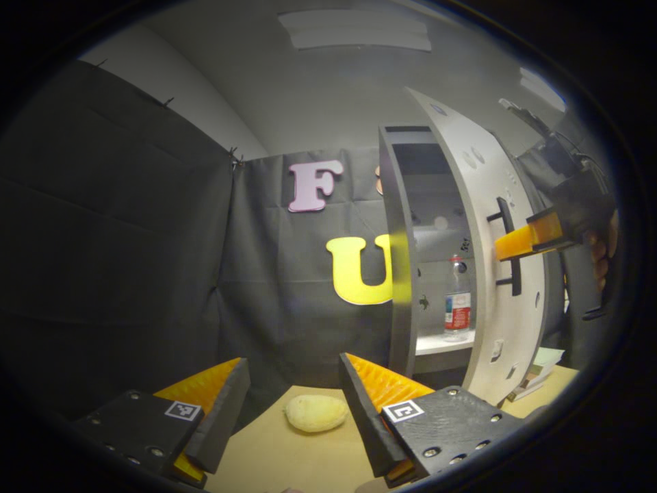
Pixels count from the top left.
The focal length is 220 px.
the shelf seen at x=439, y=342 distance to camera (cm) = 45.2
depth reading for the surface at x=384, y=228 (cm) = 99.4
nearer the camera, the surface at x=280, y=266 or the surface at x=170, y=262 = surface at x=170, y=262
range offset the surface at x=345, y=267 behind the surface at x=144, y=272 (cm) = 38.4
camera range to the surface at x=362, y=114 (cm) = 202.6
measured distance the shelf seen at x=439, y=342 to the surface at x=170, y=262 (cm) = 96.5
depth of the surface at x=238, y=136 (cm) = 191.5
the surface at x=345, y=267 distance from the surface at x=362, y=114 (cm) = 211.2
